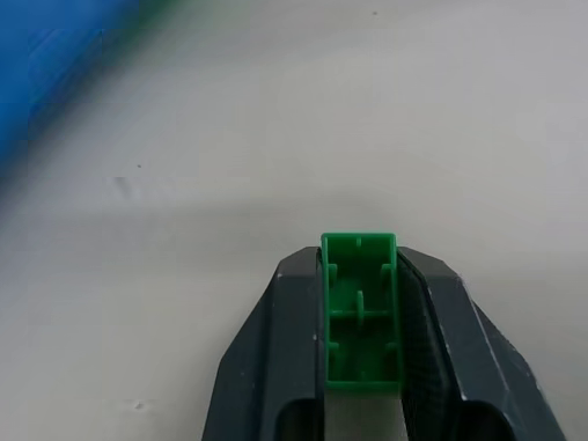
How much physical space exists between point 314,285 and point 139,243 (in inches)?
2.76

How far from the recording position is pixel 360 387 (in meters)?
0.079

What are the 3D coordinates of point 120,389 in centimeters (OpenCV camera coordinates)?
(-4.0, 3.9, 10.6)

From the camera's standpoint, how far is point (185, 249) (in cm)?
12.3

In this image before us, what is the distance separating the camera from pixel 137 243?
0.127 m

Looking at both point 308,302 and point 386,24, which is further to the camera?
point 386,24

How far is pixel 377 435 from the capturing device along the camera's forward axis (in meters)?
0.083

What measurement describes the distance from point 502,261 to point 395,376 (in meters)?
0.042

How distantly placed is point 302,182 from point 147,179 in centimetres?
4.7

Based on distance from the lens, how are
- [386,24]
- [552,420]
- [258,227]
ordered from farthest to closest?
1. [386,24]
2. [258,227]
3. [552,420]

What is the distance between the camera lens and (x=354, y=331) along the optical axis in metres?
0.088

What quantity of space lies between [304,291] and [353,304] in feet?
0.073

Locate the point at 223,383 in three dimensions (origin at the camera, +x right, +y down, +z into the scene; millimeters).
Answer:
(-10, 23, 63)

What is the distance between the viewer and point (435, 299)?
0.225 feet

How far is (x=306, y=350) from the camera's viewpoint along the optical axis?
6.3 cm

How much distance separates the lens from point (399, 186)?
0.121 metres

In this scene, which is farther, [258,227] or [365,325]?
[258,227]
